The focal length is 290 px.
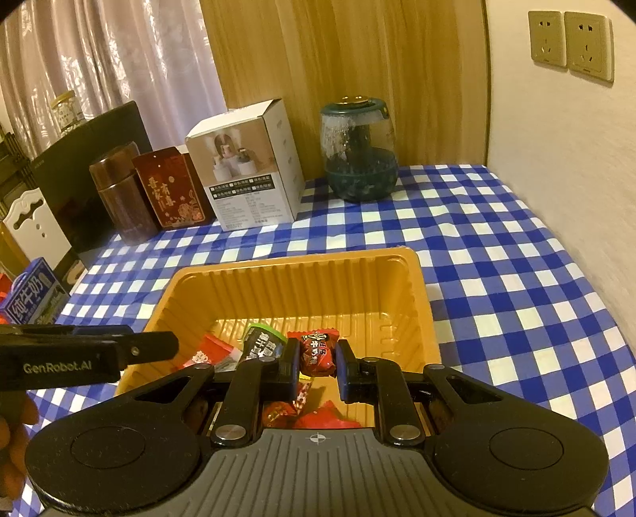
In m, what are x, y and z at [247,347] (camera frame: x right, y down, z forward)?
(-0.065, 0.066, 0.263)

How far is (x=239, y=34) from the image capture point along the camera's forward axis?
0.37m

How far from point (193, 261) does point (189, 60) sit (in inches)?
46.87

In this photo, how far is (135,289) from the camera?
1.371 ft

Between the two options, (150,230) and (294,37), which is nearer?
(294,37)

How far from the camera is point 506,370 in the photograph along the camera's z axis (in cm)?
22.9

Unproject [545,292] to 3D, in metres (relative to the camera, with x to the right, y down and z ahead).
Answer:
(0.270, 0.021, 0.278)

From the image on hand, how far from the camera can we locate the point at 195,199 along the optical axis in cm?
48.9

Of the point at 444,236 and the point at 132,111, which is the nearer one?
the point at 444,236

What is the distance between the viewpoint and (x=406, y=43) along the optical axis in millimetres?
383

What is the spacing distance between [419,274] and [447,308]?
0.08 m

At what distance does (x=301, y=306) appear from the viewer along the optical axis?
31.9 centimetres

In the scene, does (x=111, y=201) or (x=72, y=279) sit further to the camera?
(x=72, y=279)

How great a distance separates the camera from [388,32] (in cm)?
37.3

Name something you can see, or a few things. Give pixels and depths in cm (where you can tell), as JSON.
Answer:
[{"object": "red snack packet", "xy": [317, 352], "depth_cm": 13.5}, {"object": "tray", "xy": [302, 275], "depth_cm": 30.1}, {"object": "blue milk carton", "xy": [32, 298]}]

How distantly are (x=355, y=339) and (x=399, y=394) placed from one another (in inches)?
8.75

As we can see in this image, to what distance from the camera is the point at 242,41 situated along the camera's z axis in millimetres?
383

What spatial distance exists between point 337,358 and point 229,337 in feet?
0.76
